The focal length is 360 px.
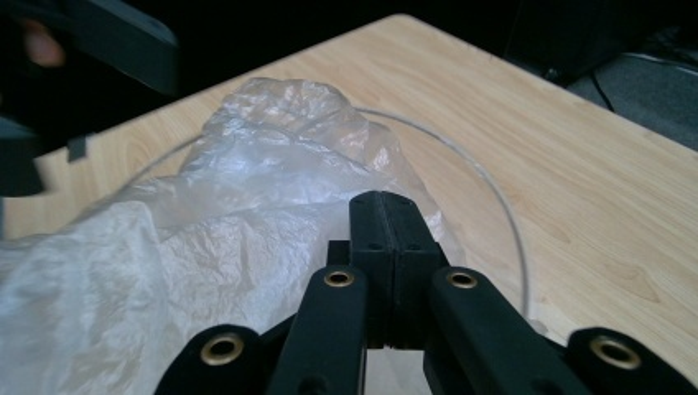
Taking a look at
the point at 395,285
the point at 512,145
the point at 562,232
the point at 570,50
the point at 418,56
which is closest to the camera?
the point at 395,285

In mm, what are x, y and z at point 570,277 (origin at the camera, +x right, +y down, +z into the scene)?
(170, 61, 272)

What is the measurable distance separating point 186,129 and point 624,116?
5.013ft

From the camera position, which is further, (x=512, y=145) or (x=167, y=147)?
(x=167, y=147)

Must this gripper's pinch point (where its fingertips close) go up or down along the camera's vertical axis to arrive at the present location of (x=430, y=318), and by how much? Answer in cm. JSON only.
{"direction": "down", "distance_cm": 2.0}

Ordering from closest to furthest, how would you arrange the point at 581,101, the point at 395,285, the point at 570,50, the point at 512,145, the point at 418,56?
the point at 395,285 → the point at 512,145 → the point at 581,101 → the point at 418,56 → the point at 570,50

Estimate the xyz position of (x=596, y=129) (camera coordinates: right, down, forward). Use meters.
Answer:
(0.262, -0.072, 0.375)

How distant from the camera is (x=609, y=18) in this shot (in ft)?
4.141

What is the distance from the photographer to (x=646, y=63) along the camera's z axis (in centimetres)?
151.7

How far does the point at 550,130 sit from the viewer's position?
14.95 inches

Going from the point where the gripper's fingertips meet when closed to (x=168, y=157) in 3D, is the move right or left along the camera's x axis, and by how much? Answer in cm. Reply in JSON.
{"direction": "left", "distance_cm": 21.7}

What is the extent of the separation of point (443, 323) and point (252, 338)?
0.035 meters

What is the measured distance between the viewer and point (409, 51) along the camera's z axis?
20.26 inches

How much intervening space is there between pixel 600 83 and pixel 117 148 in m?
1.715

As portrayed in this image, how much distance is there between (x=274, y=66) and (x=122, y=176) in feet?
0.837

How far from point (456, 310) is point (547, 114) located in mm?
406

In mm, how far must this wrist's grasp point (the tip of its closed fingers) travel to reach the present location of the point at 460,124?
323

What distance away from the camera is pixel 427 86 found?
45.4cm

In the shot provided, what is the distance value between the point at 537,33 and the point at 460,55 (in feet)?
3.516

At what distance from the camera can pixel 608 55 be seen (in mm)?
1445

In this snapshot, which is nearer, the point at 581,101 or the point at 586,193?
the point at 586,193

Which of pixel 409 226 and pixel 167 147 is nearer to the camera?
pixel 409 226

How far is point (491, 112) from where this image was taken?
0.408m

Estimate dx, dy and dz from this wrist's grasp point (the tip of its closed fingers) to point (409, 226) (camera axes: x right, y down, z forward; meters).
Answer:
(0.007, 0.001, -0.019)

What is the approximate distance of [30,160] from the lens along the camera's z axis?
0.092 metres

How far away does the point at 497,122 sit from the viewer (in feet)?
1.299

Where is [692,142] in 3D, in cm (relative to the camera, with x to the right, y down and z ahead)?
(116.8, -18.6, 120.9)
